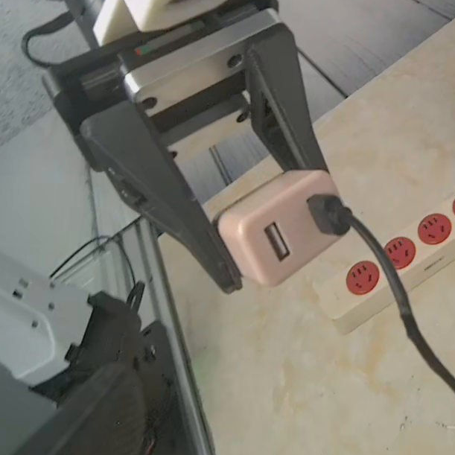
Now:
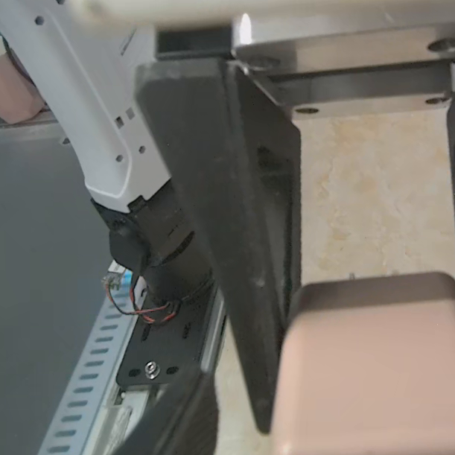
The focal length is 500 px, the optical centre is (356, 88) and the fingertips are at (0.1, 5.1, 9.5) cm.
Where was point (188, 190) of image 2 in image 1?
[142, 180]
